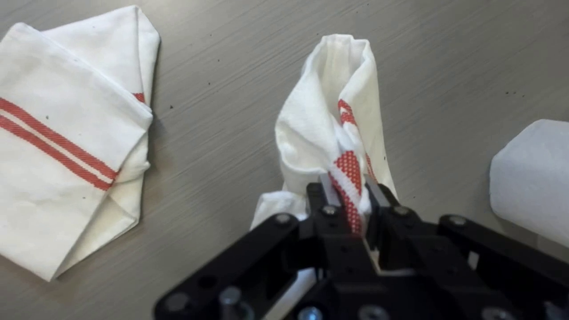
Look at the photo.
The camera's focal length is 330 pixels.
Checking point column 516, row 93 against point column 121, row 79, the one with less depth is point column 121, row 79.
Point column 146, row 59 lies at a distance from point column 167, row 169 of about 0.11 m.
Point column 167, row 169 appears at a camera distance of 0.35 m.
